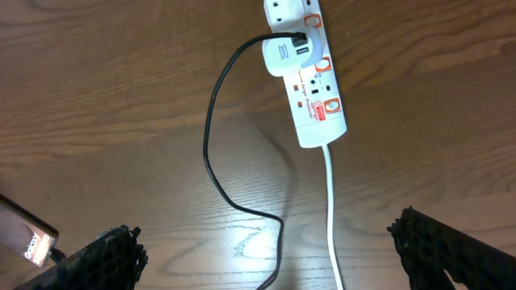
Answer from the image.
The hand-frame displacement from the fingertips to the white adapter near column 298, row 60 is 4.8 cm right, 3.4 cm up and 24.5 cm forward.
